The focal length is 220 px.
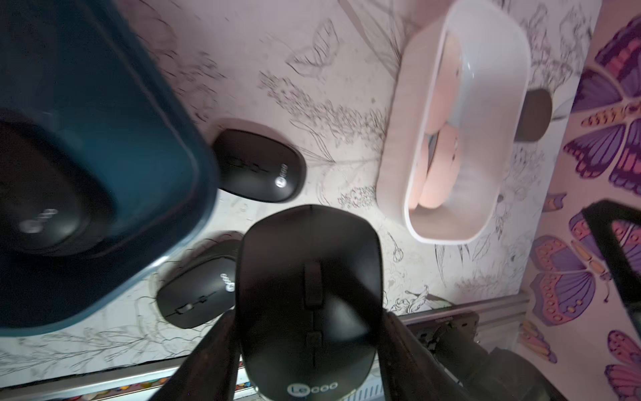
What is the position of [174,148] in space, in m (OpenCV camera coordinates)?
(-0.121, -0.040, 0.201)

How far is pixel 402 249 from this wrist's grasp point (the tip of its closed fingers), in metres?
0.284

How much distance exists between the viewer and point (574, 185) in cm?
47.7

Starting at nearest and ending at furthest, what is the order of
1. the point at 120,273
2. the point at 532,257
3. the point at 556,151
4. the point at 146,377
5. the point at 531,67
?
the point at 120,273 → the point at 146,377 → the point at 531,67 → the point at 556,151 → the point at 532,257

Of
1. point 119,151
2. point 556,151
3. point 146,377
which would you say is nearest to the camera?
point 119,151

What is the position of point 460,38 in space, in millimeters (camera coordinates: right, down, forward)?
(186, -183, 277)

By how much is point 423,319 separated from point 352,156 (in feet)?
0.980

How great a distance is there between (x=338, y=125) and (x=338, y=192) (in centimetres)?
7.5

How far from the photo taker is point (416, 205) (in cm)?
30.6

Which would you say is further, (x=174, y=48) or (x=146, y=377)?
(x=146, y=377)

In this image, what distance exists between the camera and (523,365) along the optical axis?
11.89 inches

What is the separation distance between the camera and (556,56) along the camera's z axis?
0.410 m

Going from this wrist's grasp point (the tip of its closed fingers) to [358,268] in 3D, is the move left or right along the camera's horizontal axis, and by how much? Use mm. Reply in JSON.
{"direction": "right", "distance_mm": 17}

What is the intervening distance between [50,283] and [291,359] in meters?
0.201

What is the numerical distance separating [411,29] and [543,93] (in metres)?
0.207

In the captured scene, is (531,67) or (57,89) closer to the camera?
(57,89)

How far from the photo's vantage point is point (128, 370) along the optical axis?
22.4cm

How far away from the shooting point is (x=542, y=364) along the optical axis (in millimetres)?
505

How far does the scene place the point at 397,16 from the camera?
0.876 ft

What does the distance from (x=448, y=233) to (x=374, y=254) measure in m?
0.269

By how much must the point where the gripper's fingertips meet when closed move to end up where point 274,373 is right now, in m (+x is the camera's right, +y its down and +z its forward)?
(-0.013, 0.010, -0.014)

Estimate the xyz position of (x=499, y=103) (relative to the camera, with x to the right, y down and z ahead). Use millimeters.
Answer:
(248, -114, 294)

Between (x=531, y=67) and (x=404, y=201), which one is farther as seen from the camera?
(x=531, y=67)

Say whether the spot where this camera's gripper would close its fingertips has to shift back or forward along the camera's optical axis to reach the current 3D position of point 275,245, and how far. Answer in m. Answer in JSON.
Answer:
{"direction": "back", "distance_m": 0.019}

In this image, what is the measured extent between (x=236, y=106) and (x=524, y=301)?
2.376 ft

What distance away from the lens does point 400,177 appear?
0.244 m

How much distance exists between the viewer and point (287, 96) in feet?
0.768
